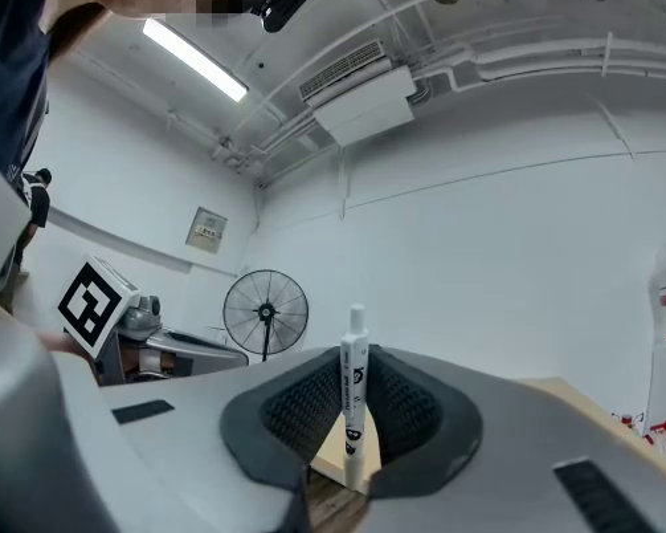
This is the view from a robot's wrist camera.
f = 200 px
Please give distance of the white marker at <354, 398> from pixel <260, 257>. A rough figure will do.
Straight line: 2.75m.

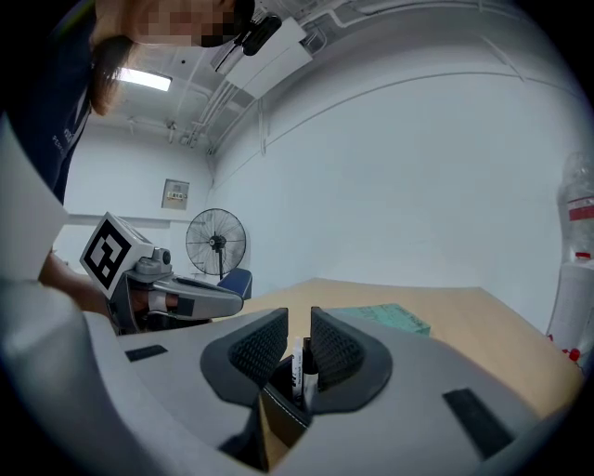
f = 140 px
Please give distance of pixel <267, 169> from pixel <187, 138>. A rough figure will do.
Straight line: 2.14m.

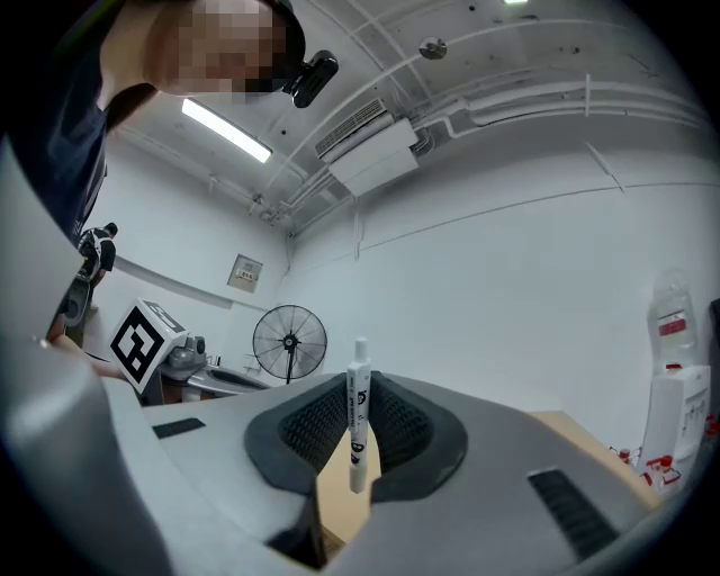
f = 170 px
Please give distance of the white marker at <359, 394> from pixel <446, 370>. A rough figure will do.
Straight line: 1.08m.

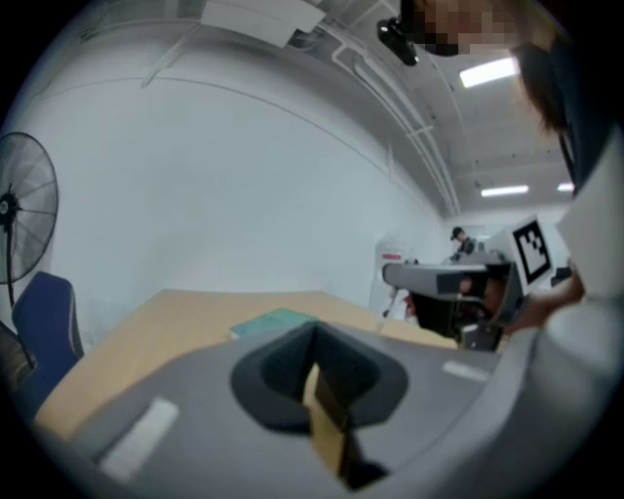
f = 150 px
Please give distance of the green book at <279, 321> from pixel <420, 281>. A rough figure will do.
Straight line: 0.42m.

